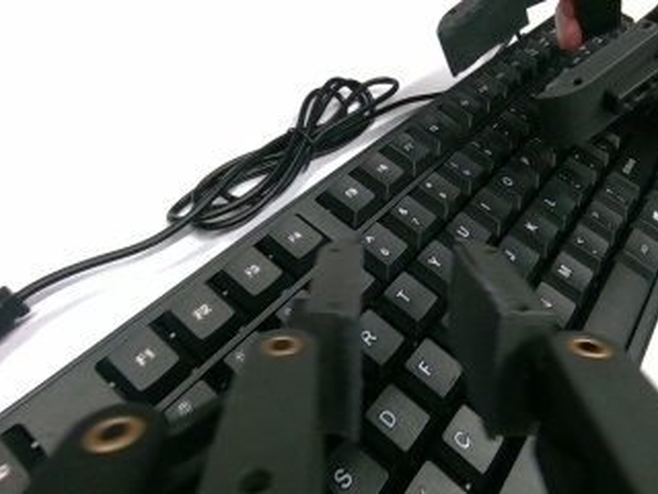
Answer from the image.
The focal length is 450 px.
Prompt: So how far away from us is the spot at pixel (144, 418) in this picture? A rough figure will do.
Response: Roughly 6 cm

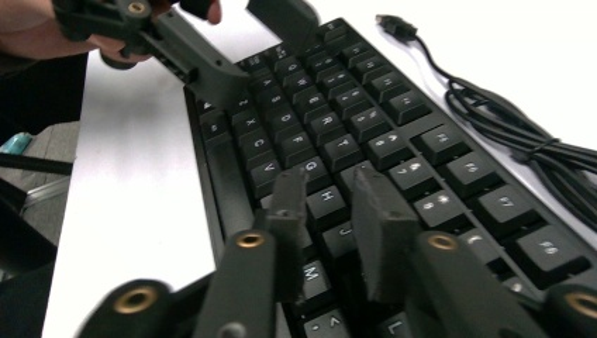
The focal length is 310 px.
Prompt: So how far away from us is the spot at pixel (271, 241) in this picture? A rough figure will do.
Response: Roughly 7 cm

